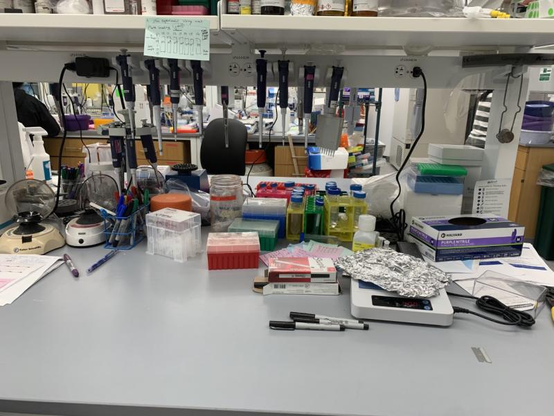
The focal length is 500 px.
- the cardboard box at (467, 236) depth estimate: 106 cm
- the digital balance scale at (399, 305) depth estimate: 87 cm
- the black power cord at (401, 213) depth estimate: 123 cm
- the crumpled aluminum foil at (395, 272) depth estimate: 93 cm
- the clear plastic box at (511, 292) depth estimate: 95 cm
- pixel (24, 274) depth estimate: 97 cm
